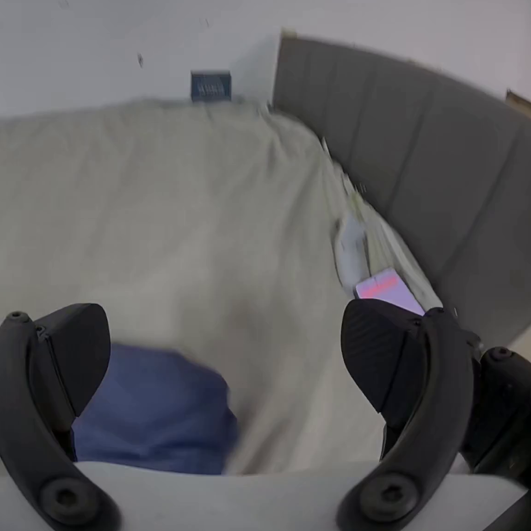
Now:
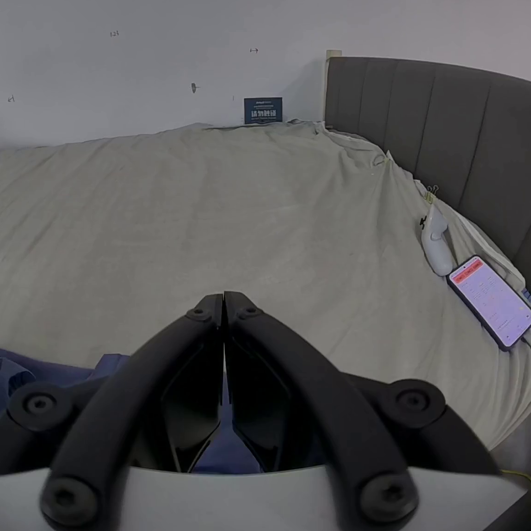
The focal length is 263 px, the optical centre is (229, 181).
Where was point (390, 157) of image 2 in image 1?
[324, 149]
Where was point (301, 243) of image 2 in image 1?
[203, 238]
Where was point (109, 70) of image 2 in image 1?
[58, 42]
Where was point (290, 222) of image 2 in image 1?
[198, 215]
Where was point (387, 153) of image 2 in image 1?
[323, 144]
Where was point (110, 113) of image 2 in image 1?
[58, 86]
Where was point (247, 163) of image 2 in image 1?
[176, 146]
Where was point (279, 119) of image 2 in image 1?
[227, 95]
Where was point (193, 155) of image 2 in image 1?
[126, 135]
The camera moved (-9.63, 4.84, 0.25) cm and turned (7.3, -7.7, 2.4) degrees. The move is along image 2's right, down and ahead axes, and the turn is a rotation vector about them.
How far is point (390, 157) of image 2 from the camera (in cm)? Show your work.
Same point in image 1: (324, 149)
Lens distortion: too large to triangulate
Depth by eye ≈ 62.0 cm
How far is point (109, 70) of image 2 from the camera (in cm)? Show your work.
Same point in image 1: (58, 42)
Lens distortion: too large to triangulate
Depth by eye ≈ 103.6 cm
